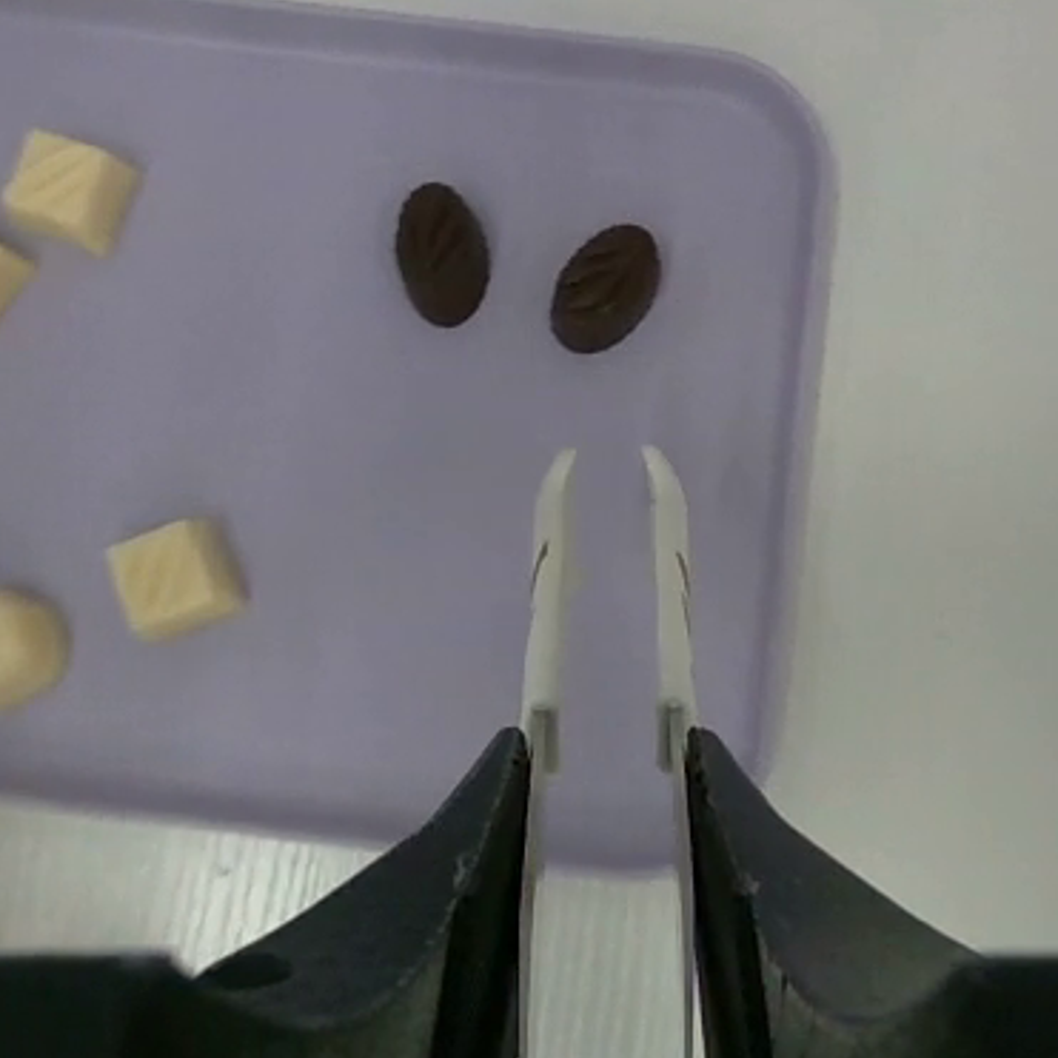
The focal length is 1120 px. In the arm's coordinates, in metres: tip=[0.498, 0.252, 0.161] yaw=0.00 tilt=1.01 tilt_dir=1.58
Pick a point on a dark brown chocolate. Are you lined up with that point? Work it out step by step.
Dark brown chocolate: pixel (605, 295)
Spot straight below the gripper: (615, 761)
Error right in the picture ≈ -0.002 m
Error up in the picture ≈ 0.120 m
Picture right, in the arm's axes = (cos(yaw), sin(yaw)) = (cos(0.00), sin(0.00)) = (1.000, 0.000)
Picture up, in the arm's axes = (-sin(yaw), cos(yaw)) = (0.000, 1.000)
Move = error right × picture right + error up × picture up = -0.002 × (1.000, 0.000) + 0.120 × (0.000, 1.000) = (-0.002, 0.120) m
New position = tip + move = (0.498, 0.252) + (-0.002, 0.120) = (0.496, 0.372) m
Length of the move = √((-0.002)² + 0.120²) = 0.120 m
Lined up (within 0.02 m)? 0.120 ≥ 0.02, so no
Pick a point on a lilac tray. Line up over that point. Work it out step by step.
Lilac tray: pixel (243, 372)
Spot straight below the gripper: (615, 761)
Error right in the picture ≈ -0.101 m
Error up in the picture ≈ 0.106 m
Picture right, in the arm's axes = (cos(yaw), sin(yaw)) = (cos(0.00), sin(0.00)) = (1.000, 0.000)
Picture up, in the arm's axes = (-sin(yaw), cos(yaw)) = (0.000, 1.000)
Move = error right × picture right + error up × picture up = -0.101 × (1.000, 0.000) + 0.106 × (0.000, 1.000) = (-0.101, 0.106) m
New position = tip + move = (0.498, 0.252) + (-0.101, 0.106) = (0.397, 0.358) m
Length of the move = √((-0.101)² + 0.106²) = 0.146 m
Lined up already (within 0.02 m)? 0.146 ≥ 0.02, so no
